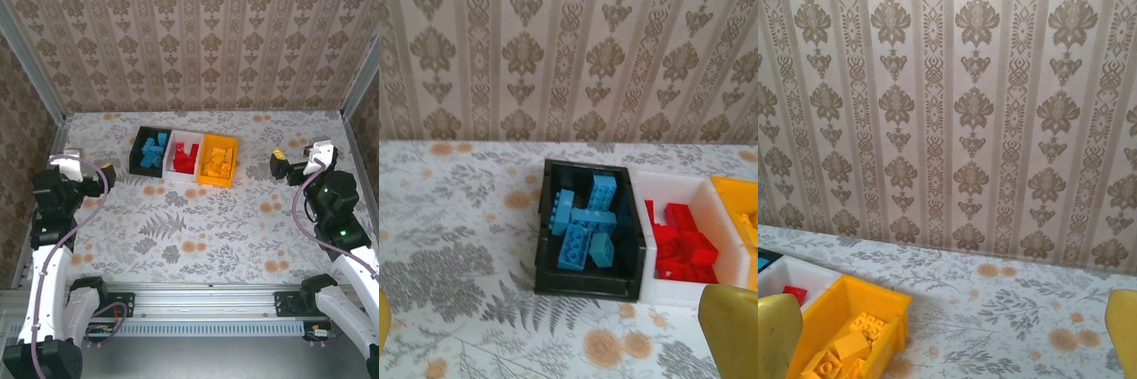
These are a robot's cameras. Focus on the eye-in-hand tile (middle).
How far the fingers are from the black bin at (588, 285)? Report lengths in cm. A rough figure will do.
28cm
